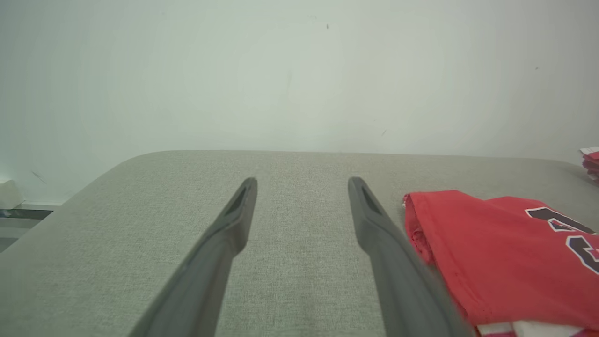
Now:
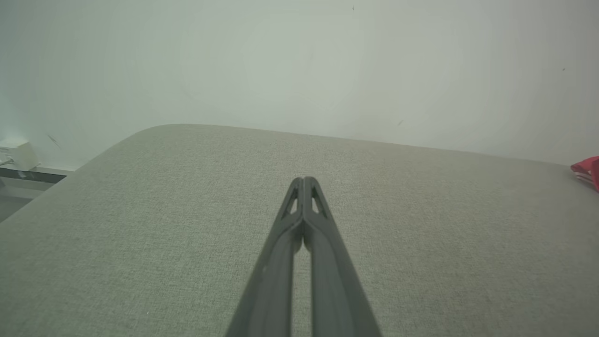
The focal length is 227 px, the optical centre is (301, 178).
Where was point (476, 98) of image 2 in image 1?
[454, 102]
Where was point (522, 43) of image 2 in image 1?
[492, 46]
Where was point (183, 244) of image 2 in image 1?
[163, 282]
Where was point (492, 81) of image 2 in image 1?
[468, 84]
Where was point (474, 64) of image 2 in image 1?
[448, 70]
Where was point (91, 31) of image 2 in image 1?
[69, 66]
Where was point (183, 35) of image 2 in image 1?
[162, 64]
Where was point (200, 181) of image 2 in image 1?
[182, 212]
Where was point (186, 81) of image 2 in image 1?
[168, 108]
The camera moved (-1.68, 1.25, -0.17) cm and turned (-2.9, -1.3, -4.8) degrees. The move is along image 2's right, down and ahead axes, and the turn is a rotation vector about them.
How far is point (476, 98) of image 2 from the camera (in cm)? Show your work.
In image 1: (454, 102)
Lens distortion: small
Corrected for the turn = (454, 102) rotated by (2.9, 1.3, 4.8) degrees = (471, 101)
Shift in x = 471 - 476 = -5 px, too small to triangulate
Depth by eye ≈ 58.7 cm
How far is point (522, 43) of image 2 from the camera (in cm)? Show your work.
In image 1: (492, 46)
Lens distortion: too large to triangulate
Depth by eye ≈ 51.6 cm
